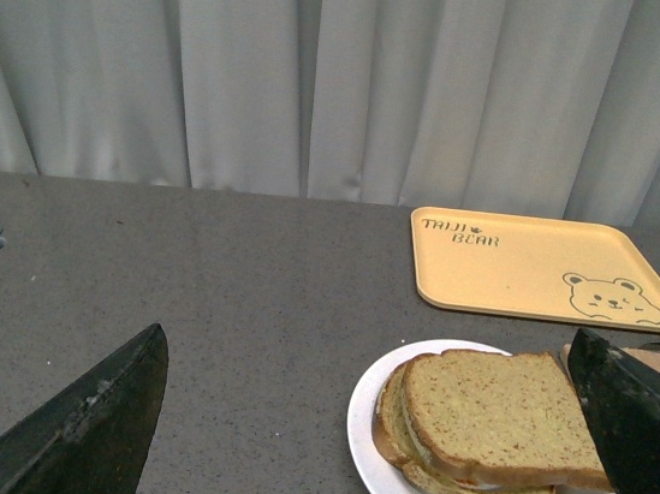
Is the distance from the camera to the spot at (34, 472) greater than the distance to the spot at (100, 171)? no
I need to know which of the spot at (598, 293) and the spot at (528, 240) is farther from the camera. the spot at (528, 240)
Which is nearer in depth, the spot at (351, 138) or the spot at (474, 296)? the spot at (474, 296)
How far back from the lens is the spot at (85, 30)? approximately 65cm
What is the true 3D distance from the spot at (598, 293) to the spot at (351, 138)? approximately 38cm
